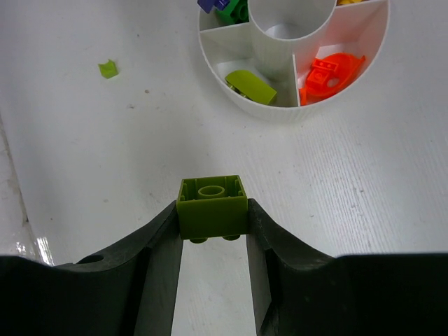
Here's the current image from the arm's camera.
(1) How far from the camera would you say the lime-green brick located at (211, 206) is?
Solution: approx. 12.4 cm
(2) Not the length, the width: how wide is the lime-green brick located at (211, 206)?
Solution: approx. 3.2 cm
